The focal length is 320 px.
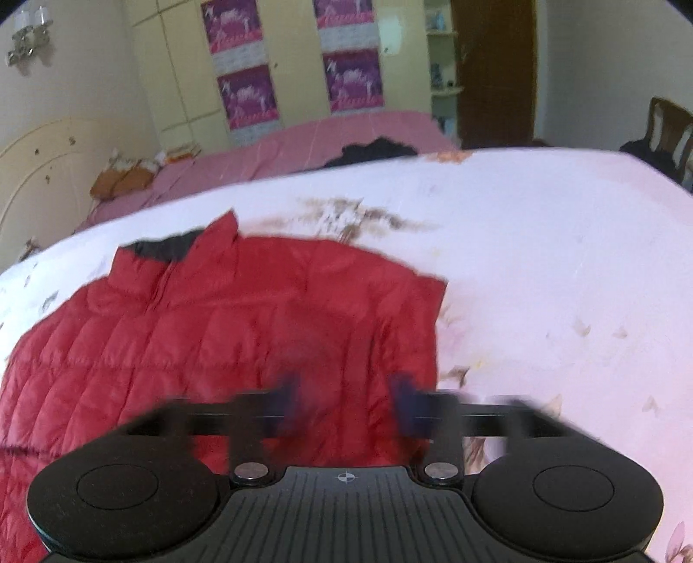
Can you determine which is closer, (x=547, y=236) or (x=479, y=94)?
(x=547, y=236)

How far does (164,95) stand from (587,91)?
318.9cm

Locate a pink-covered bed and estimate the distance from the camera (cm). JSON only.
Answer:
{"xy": [303, 139], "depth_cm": 145.1}

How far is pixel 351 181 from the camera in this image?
1.489ft

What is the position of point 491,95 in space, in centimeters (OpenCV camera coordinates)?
(122.6, -180.0, 222.6)

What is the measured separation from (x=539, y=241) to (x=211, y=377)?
348 mm

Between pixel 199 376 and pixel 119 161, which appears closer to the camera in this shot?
pixel 199 376

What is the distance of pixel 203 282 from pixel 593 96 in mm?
2843

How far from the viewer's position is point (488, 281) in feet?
0.908

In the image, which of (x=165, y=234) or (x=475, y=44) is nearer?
(x=165, y=234)

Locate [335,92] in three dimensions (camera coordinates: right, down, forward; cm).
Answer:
(-10.7, -142.2, 188.5)

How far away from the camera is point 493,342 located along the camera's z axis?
9.08 inches

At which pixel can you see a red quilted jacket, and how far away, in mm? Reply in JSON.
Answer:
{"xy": [242, 337], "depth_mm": 253}

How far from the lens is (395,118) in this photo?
1.524 metres

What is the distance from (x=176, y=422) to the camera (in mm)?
75

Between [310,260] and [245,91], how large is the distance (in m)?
2.155

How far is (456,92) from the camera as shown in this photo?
83.01 inches

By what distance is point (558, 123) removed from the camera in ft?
7.079

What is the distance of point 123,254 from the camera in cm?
34.1
